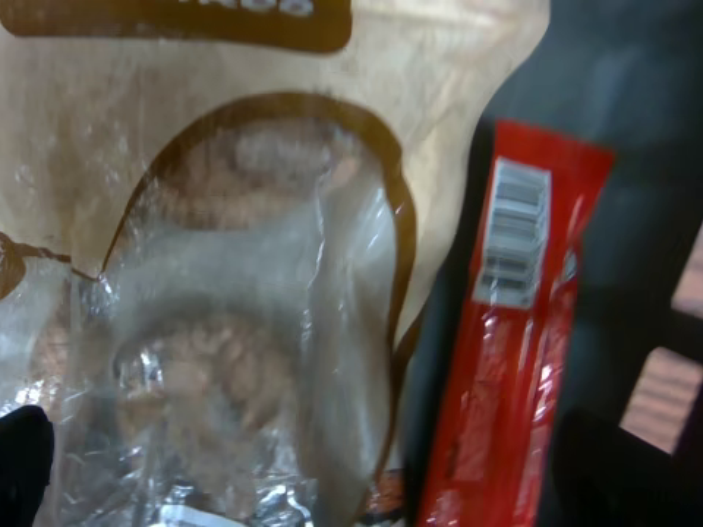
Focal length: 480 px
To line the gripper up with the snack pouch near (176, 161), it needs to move 0.029 metres left.
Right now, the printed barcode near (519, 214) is 0.074 metres from the gripper tips.
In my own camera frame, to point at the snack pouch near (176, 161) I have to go up.
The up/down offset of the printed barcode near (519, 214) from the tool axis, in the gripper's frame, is 0.033 metres up.
